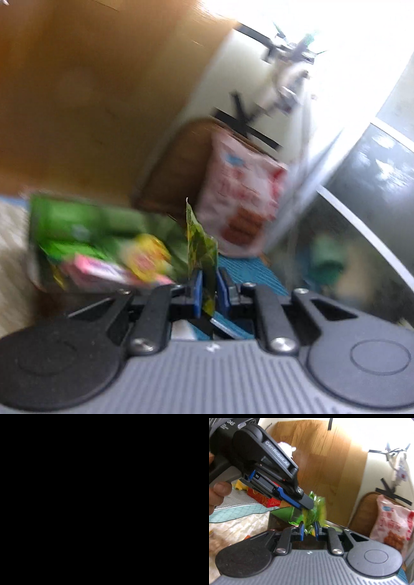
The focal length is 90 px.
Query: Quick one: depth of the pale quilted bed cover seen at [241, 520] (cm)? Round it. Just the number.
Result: 24
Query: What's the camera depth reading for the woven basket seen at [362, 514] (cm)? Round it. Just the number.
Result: 34
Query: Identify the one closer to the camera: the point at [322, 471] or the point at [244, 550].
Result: point at [244, 550]
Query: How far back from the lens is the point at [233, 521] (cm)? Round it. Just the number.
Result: 22
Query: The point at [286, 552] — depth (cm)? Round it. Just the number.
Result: 5
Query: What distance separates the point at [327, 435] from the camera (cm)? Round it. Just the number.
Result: 38
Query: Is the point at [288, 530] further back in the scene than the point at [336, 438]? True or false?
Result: false
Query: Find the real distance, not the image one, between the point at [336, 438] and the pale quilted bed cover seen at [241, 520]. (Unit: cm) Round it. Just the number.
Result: 50
